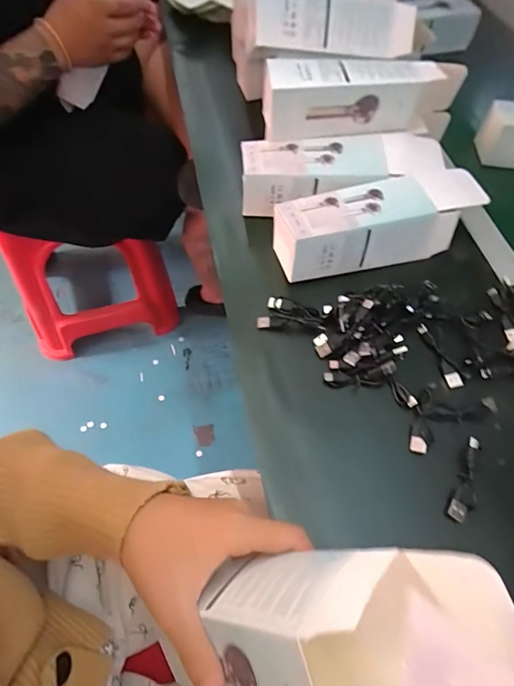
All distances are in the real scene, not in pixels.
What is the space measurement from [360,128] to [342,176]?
0.07 metres

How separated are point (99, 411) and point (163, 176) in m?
0.73

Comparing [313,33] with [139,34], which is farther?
[139,34]

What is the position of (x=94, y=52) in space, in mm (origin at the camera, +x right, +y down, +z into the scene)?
(-266, -473, 685)

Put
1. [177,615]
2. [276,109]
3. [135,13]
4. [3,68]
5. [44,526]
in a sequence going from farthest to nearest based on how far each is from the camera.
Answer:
1. [135,13]
2. [3,68]
3. [276,109]
4. [44,526]
5. [177,615]

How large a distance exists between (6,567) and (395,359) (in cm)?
35.7

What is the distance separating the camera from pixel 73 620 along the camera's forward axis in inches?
14.20

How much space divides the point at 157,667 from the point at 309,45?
72.0cm

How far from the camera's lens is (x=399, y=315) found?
41.6 centimetres

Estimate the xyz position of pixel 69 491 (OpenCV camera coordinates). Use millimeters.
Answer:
(-128, 101, 288)

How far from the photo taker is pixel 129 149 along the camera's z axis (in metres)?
0.58

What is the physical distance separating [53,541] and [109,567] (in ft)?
0.47

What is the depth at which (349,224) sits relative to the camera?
42.1cm

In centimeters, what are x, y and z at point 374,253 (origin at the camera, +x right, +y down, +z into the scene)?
(12.6, -9.6, 45.0)

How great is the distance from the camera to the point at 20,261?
0.93 metres

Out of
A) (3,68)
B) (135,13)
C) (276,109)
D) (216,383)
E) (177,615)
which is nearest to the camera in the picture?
(177,615)

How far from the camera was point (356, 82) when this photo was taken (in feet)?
1.46

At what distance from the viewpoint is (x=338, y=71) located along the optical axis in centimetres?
45.0

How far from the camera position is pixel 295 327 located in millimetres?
420

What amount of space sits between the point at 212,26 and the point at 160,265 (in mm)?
520

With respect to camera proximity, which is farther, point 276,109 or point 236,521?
point 276,109

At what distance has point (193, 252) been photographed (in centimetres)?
104.0

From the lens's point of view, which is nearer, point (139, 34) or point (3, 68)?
point (3, 68)
